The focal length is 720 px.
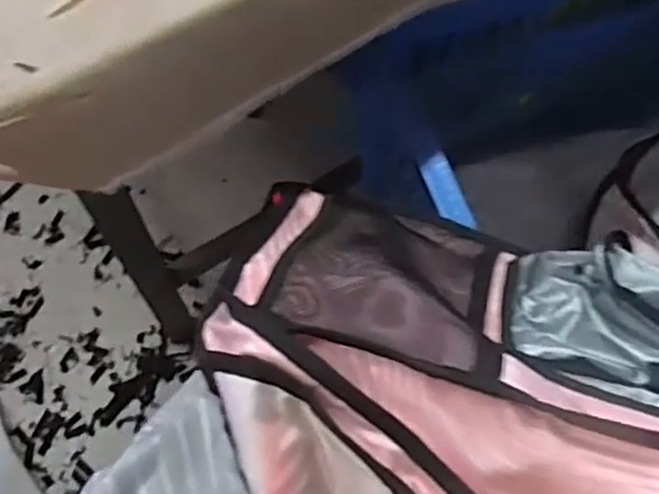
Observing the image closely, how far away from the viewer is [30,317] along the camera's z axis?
1.154 meters

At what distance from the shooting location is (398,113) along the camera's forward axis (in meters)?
0.829

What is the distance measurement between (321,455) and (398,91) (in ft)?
1.665

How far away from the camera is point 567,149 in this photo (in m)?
0.979

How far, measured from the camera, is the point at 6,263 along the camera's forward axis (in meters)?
1.198

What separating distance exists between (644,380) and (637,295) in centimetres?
6.1

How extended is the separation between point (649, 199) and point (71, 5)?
692 mm

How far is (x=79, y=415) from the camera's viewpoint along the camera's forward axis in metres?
1.105

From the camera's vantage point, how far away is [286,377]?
0.412 meters

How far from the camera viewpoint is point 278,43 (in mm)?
604

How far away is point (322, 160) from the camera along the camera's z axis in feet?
4.063

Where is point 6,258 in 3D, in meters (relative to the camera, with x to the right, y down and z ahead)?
(-0.544, 0.018, 1.199)

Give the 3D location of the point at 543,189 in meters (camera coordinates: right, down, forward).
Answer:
(0.291, -0.080, 0.982)

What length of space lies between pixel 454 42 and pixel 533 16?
12.0 cm

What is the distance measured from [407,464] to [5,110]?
332mm

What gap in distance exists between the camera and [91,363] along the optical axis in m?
1.134

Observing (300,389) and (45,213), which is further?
(45,213)

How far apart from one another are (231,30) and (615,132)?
62.9cm

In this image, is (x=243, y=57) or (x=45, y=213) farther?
(x=45, y=213)

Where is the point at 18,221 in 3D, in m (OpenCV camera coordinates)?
(-0.535, -0.044, 1.220)

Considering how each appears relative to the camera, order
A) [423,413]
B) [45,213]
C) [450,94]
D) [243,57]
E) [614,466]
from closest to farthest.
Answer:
[614,466], [423,413], [243,57], [450,94], [45,213]

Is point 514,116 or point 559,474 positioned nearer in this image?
point 559,474

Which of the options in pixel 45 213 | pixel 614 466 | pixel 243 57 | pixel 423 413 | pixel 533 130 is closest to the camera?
pixel 614 466
